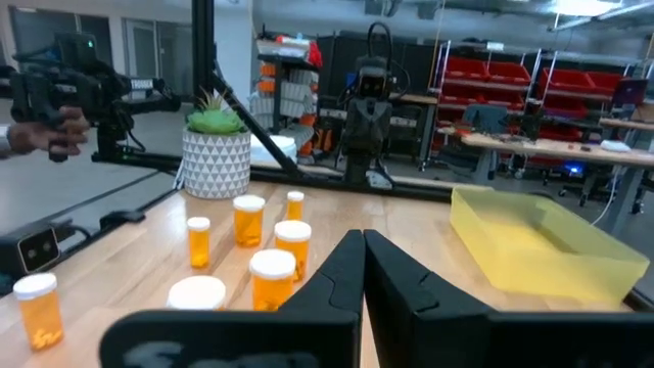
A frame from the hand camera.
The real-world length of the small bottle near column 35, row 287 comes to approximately 6 cm.
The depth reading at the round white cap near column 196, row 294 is 27 cm.
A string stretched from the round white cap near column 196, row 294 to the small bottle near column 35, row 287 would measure 13 cm.
